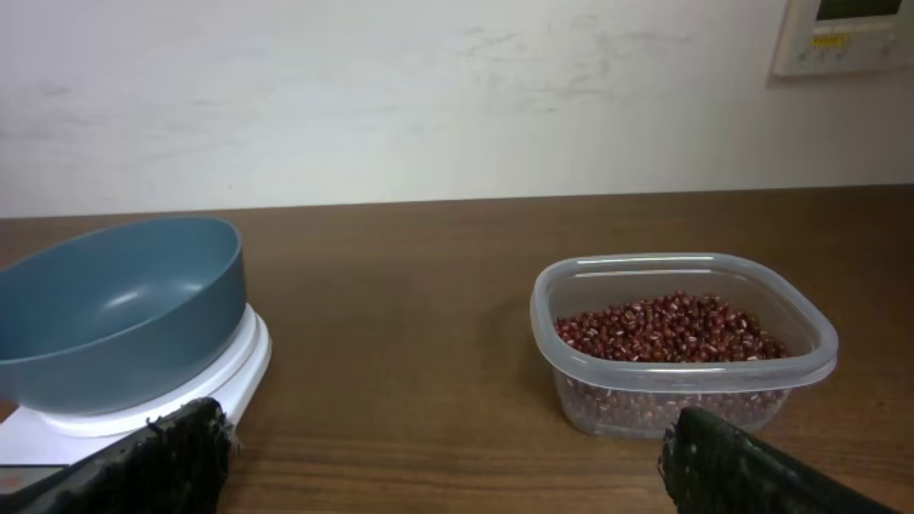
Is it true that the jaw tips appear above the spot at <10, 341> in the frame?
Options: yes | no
no
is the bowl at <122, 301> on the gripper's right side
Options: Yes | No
No
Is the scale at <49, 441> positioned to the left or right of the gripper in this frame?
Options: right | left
left
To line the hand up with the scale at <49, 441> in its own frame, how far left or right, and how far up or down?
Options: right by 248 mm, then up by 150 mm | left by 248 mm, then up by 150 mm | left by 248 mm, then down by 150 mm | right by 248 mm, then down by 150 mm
left by 248 mm, then down by 150 mm
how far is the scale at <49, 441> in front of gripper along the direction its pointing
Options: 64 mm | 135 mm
135 mm
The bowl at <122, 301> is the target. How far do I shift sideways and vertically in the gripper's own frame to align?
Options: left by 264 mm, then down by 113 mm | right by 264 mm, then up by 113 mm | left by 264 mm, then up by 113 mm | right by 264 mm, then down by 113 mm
left by 264 mm, then down by 113 mm
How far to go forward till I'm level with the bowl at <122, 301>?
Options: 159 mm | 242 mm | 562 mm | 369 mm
242 mm
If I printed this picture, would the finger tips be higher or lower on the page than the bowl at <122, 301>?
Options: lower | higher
lower
